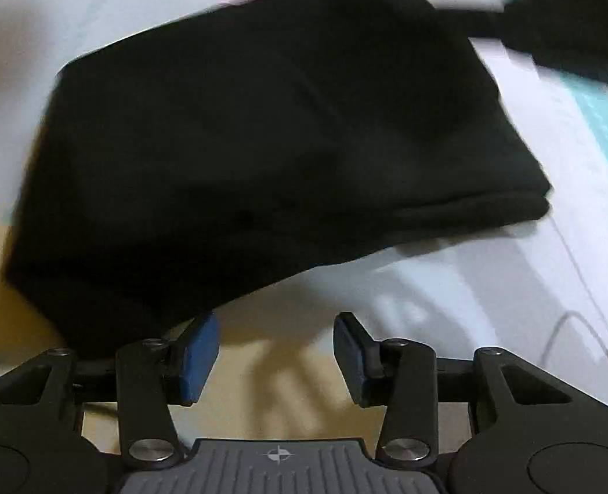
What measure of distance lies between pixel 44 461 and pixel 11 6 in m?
0.432

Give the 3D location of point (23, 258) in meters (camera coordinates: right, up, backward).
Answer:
(-0.138, -0.007, -0.182)

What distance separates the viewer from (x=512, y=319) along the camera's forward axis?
9.95 inches

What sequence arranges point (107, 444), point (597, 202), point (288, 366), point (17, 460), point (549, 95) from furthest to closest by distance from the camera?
point (549, 95), point (597, 202), point (288, 366), point (107, 444), point (17, 460)

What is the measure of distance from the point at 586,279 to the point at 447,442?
0.187 meters

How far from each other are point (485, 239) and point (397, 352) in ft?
0.671

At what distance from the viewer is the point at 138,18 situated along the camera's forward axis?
1.043 feet

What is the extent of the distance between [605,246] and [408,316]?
8.62 inches

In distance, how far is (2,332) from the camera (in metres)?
0.183

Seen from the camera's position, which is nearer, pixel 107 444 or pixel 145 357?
pixel 145 357

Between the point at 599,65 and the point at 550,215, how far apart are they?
0.665 ft

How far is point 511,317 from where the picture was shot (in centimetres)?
25.3

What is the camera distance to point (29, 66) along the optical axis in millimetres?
266

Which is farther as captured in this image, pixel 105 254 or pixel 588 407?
pixel 105 254

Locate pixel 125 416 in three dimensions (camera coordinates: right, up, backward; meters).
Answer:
(-0.032, -0.031, -0.069)

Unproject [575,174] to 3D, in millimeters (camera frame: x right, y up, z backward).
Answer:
(259, 65, -349)

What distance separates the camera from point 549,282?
274 mm

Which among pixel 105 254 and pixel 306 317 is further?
pixel 306 317

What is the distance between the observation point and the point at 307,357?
0.704 ft

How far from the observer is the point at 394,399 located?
79 mm

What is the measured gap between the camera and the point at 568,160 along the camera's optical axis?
1.171ft

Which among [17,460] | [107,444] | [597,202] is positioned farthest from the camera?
[597,202]

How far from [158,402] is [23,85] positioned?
0.970 feet
